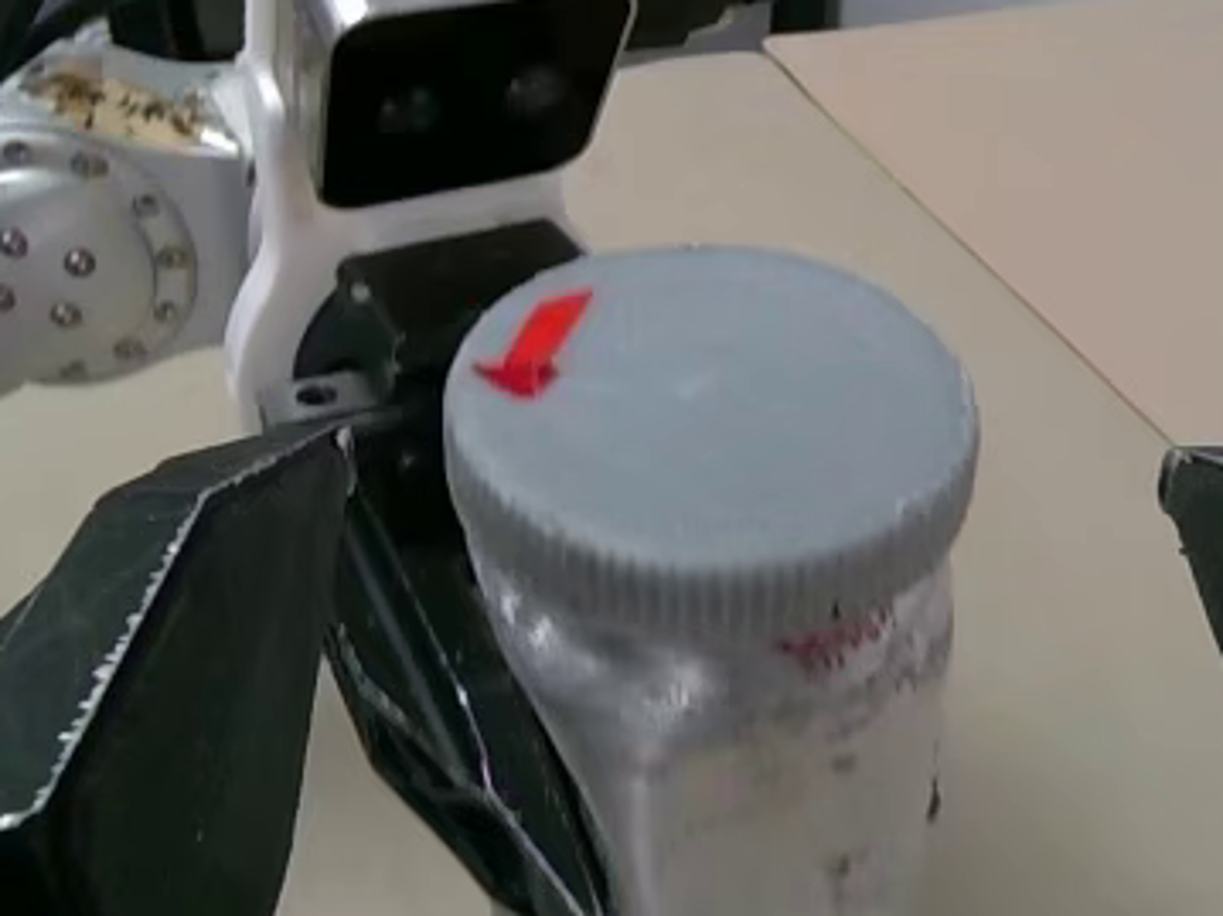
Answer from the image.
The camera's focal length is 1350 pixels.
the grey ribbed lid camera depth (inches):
4.3
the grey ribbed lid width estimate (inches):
1.7
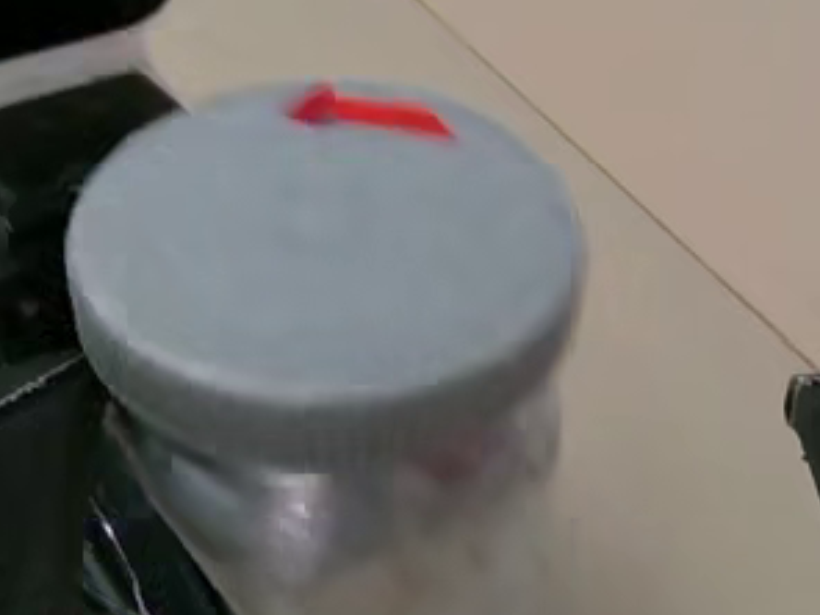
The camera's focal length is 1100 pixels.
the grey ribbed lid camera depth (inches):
3.6
